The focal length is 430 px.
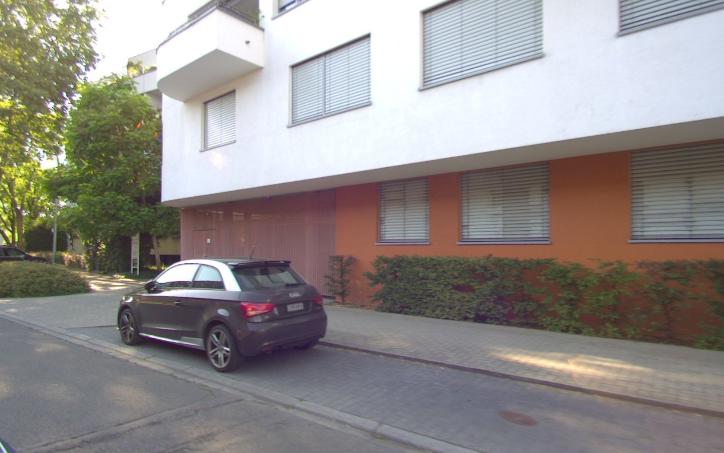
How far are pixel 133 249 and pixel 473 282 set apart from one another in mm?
17673

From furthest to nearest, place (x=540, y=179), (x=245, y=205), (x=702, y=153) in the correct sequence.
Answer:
(x=245, y=205)
(x=540, y=179)
(x=702, y=153)

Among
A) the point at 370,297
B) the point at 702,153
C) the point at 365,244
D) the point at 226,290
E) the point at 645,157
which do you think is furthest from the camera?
the point at 365,244

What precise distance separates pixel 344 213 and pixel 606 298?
21.5 feet

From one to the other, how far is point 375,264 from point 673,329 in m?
5.66

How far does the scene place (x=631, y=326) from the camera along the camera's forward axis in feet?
24.5

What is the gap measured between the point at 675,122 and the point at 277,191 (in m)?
9.39

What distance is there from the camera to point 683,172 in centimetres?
731

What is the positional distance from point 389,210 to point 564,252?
4.22 m

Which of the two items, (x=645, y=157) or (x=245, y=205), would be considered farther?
(x=245, y=205)

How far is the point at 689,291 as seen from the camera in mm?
7000

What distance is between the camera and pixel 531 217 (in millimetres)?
8769

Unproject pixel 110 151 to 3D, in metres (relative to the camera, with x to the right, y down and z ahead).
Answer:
(-11.02, -3.17, 18.61)

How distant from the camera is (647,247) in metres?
7.45

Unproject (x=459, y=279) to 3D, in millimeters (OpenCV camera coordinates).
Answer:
(2056, 1075, 9116)

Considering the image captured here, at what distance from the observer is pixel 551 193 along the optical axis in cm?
844

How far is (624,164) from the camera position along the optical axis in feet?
25.3

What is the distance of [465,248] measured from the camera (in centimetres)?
950

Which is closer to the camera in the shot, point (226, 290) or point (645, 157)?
point (226, 290)

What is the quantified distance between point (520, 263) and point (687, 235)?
2.60m

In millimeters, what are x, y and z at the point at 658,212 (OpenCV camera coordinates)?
(5005, -235, 7475)

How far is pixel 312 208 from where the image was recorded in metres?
12.6

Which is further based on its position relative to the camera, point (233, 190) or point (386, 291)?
point (233, 190)
